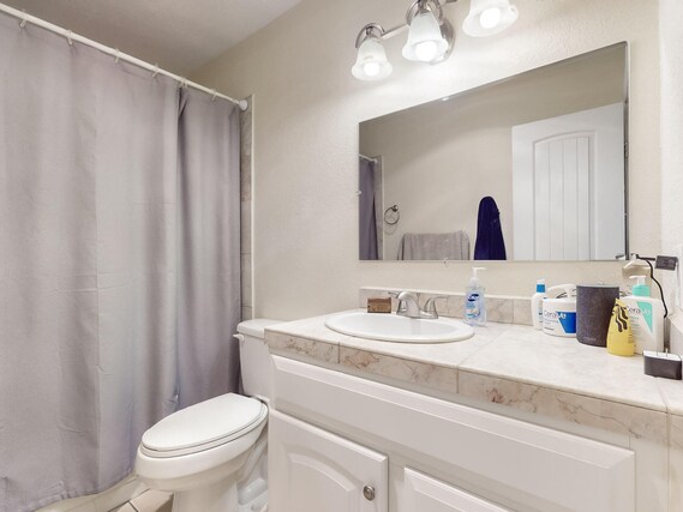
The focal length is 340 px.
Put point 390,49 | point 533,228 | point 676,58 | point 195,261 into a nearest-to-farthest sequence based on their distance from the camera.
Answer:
point 676,58, point 533,228, point 390,49, point 195,261

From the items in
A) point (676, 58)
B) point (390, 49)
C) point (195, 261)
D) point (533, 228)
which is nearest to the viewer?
point (676, 58)

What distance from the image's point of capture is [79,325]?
131cm

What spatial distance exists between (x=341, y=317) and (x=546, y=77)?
1.03 metres

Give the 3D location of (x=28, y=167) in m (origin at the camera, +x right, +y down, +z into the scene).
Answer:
(-1.17, -0.33, 1.20)

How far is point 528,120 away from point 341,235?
83 centimetres

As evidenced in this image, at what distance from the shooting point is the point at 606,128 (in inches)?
40.7

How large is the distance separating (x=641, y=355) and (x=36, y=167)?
76.1 inches

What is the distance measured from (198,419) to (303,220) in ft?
3.23

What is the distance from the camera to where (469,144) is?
126 centimetres

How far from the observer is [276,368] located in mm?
1023

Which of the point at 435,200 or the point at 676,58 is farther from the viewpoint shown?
the point at 435,200

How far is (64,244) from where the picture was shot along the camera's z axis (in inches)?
50.4

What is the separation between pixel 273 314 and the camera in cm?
184

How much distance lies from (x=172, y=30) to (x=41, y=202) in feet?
4.10

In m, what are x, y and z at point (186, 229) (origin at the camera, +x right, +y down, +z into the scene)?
(-0.80, -0.14, 1.71)

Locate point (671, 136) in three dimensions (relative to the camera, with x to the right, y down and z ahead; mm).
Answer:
(757, -277, 821)

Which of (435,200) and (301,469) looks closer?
(301,469)

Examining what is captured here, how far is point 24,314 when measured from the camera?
1184 millimetres

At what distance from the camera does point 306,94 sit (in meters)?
1.69

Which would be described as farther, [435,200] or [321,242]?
[321,242]

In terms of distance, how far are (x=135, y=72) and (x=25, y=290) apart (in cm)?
104

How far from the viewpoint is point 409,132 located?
1.39 m
